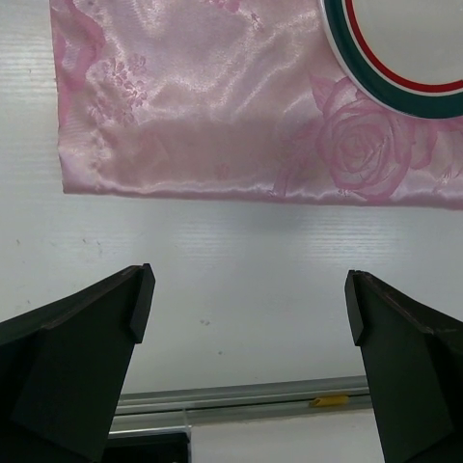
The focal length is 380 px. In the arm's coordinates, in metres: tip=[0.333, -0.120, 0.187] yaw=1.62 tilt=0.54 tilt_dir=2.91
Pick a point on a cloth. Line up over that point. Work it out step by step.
Cloth: pixel (192, 98)
Where the gripper would land: (222, 183)
Error right in the image ≈ -0.019 m
Error up in the image ≈ 0.063 m
Image right, in the arm's axes = (cos(yaw), sin(yaw)) = (cos(1.62), sin(1.62)) = (-0.049, 0.999)
Image up, in the arm's axes = (-sin(yaw), cos(yaw)) = (-0.999, -0.049)
Move = error right × image right + error up × image up = -0.019 × (-0.049, 0.999) + 0.063 × (-0.999, -0.049) = (-0.062, -0.022) m
Goal = tip + move = (0.333, -0.120) + (-0.062, -0.022) = (0.271, -0.142) m
Length of the move = √((-0.062)² + (-0.022)²) = 0.066 m
Lined up already (within 0.02 m)? 0.066 ≥ 0.02, so no
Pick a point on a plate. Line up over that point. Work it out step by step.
Plate: pixel (432, 58)
Where the gripper would land: (222, 183)
Error right in the image ≈ 0.164 m
Error up in the image ≈ 0.093 m
Image right, in the arm's axes = (cos(yaw), sin(yaw)) = (cos(1.62), sin(1.62)) = (-0.049, 0.999)
Image up, in the arm's axes = (-sin(yaw), cos(yaw)) = (-0.999, -0.049)
Move = error right × image right + error up × image up = 0.164 × (-0.049, 0.999) + 0.093 × (-0.999, -0.049) = (-0.101, 0.159) m
Goal = tip + move = (0.333, -0.120) + (-0.101, 0.159) = (0.232, 0.039) m
Length of the move = √((-0.101)² + 0.159²) = 0.188 m
Lined up already (within 0.02 m)? 0.188 ≥ 0.02, so no
